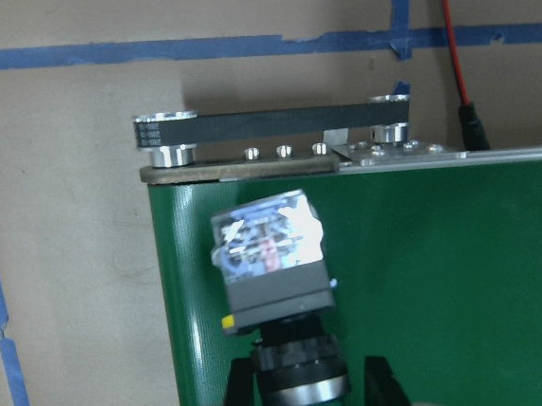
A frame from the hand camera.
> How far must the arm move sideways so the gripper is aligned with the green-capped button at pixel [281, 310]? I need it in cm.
Left: 1.0 cm
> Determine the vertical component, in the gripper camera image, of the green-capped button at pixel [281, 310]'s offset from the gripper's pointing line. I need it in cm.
Up: 3.1 cm
